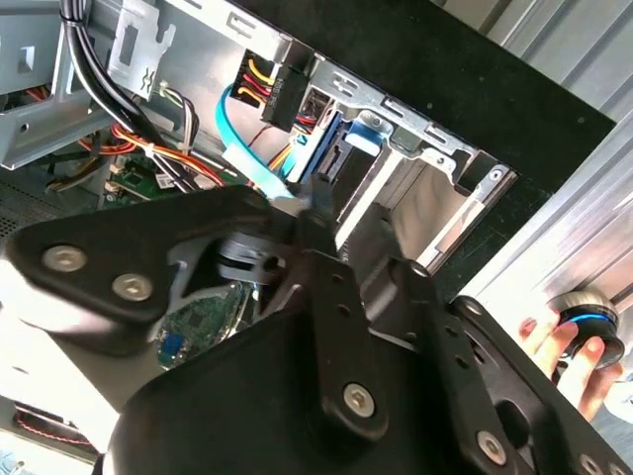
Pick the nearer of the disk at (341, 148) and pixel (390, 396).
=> Going with pixel (390, 396).
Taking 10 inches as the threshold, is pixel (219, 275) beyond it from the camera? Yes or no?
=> no
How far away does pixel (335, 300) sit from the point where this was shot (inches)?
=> 3.4 inches, roughly.
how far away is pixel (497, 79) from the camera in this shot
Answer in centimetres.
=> It's about 15.0 centimetres away.
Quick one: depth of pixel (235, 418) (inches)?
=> Roughly 2.4 inches.
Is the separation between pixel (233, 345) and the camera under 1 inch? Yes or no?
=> no
